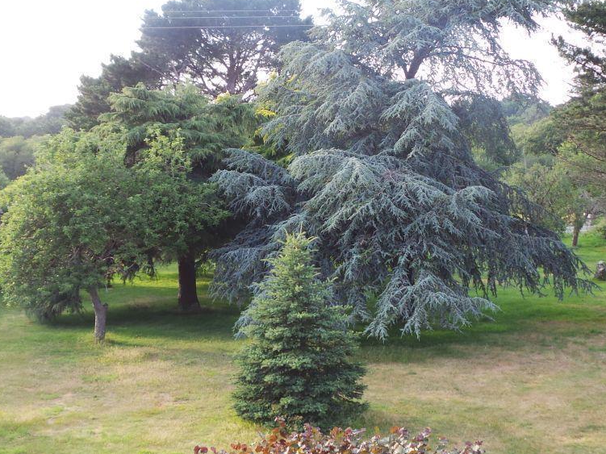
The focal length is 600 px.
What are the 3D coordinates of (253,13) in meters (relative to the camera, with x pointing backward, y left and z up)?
(-30.57, 2.46, 10.88)

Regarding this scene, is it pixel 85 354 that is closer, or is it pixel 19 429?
pixel 19 429

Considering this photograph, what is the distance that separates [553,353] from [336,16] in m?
9.23

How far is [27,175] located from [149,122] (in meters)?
3.31

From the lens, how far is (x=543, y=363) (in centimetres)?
1154

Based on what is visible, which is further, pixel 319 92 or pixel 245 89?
pixel 245 89

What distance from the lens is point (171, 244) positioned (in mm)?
15069

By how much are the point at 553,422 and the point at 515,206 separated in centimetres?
751

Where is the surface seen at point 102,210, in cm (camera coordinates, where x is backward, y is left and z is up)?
(-1351, 433, 38)

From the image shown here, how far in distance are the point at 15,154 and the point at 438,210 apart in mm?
44585

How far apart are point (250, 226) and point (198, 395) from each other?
19.4 ft

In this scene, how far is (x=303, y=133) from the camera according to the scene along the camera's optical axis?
14.9 metres

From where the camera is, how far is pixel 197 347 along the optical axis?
13781mm

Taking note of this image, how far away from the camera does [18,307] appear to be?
729 inches

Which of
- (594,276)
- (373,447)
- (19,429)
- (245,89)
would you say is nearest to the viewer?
(373,447)

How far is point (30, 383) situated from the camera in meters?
10.9

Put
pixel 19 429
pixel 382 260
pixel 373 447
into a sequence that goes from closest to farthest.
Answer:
pixel 373 447 → pixel 19 429 → pixel 382 260

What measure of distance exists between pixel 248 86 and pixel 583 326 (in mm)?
21738

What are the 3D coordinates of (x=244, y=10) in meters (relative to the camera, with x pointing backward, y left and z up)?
(-30.38, 2.93, 10.92)

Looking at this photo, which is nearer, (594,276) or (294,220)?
(294,220)

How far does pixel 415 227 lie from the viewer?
40.9 ft

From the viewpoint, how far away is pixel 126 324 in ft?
55.0

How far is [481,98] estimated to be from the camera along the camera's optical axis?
46.6ft
